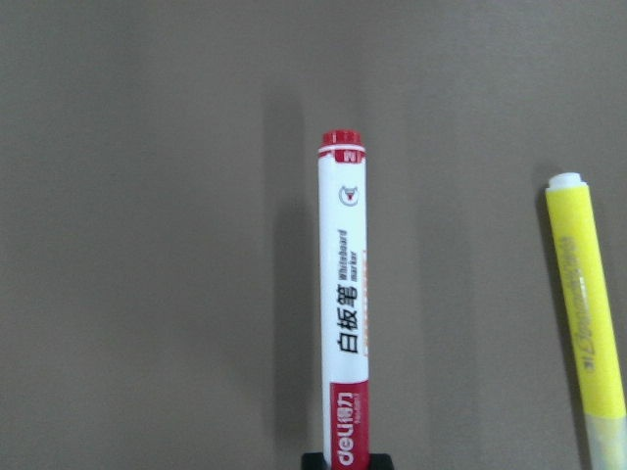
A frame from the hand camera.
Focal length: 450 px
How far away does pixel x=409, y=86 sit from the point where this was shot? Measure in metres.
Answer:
0.196 metres
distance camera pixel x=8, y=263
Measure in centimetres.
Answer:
19.2 centimetres
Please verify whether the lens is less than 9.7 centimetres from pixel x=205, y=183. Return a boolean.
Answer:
false
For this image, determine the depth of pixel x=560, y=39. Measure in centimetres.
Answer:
19.6 centimetres
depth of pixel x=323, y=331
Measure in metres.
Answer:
0.134 metres
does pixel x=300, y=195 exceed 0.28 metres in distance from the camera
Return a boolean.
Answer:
false
